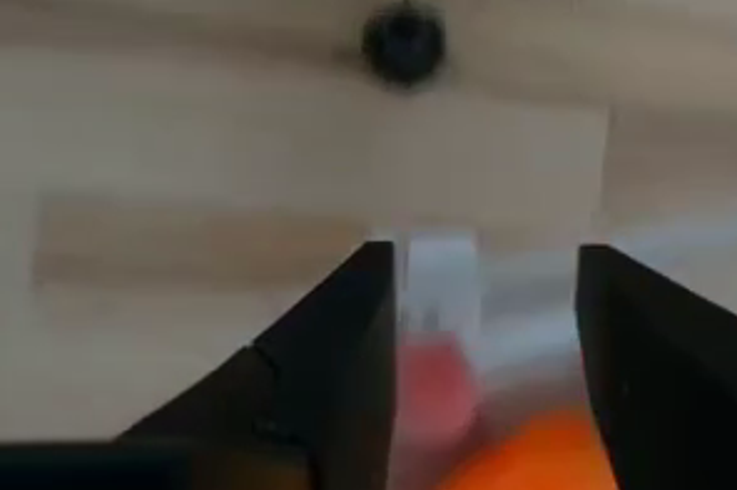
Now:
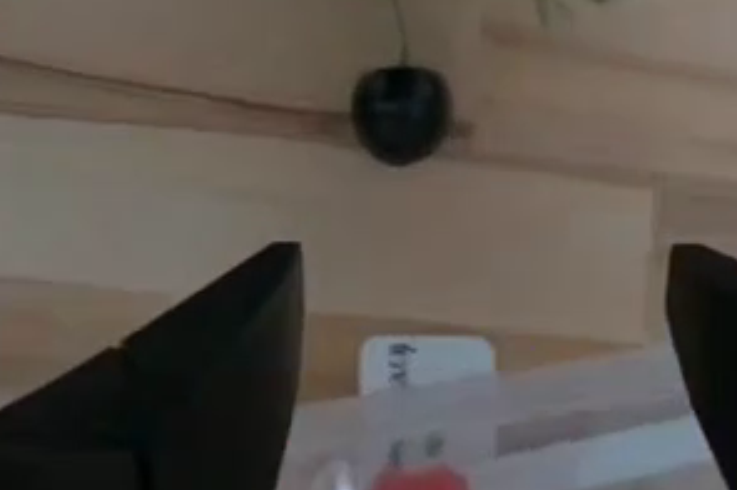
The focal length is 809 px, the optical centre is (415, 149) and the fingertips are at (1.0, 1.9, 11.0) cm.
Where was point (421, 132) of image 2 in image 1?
[421, 65]
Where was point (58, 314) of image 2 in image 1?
[112, 220]
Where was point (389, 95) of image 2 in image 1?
[395, 36]
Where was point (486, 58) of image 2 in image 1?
[476, 3]
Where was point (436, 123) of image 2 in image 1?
[435, 58]
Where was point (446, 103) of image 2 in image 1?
[443, 41]
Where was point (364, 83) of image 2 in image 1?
[373, 25]
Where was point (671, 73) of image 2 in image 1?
[623, 14]
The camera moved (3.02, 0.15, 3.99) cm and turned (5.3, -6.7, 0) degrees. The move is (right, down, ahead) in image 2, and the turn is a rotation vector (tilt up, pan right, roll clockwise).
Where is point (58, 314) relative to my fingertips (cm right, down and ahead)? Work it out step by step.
Same point in image 1: (112, 220)
Lens distortion: small
Corrected for the turn = (112, 220) rotated by (-5.3, 6.7, 0) degrees = (213, 292)
Parallax in x = 213 − 58 = 155 px
Pixels from centre = 213 − 415 = -202 px
Depth = (focal length × move right − pixels from centre × move ahead) / parallax = (809 × 3.02 − (-202) × 3.99) / 155 = (2443.18 − (-805.98)) / 155 = 3249.16 / 155 = 21.0 cm
Right of the camera = (x − centre x) × depth / focal length = (58 − 415) × 21.0 / 809 = -9.3 cm
Down from the camera = (y − centre y) × depth / focal length = (314 − 149) × 21.0 / 809 = 4.3 cm
From the fingertips = (right, down, depth) − fingertips = (-9.3, 4.3, 21.0) − (1.0, 1.9, 11.0) = (-10.3, 2.4, 10.0) cm
Between the fingers? no
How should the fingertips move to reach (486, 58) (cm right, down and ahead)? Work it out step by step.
Same point in image 1: (476, 3)
Lens distortion: small
Corrected for the turn = (476, 3) rotated by (-5.3, 6.7, 0) degrees = (571, 78)
Parallax in x = 571 − 486 = 85 px
Pixels from centre = 571 − 415 = 156 px
Depth = (focal length × move right − pixels from centre × move ahead) / parallax = (809 × 3.02 − 156 × 3.99) / 85 = (2443.18 − 622.44) / 85 = 1820.74 / 85 = 21.4 cm
Right of the camera = (x − centre x) × depth / focal length = (486 − 415) × 21.4 / 809 = 1.9 cm
Down from the camera = (y − centre y) × depth / focal length = (58 − 149) × 21.4 / 809 = -2.4 cm
From the fingertips = (right, down, depth) − fingertips = (1.9, -2.4, 21.4) − (1.0, 1.9, 11.0) = (0.9, -4.3, 10.4) cm
Between the fingers? no
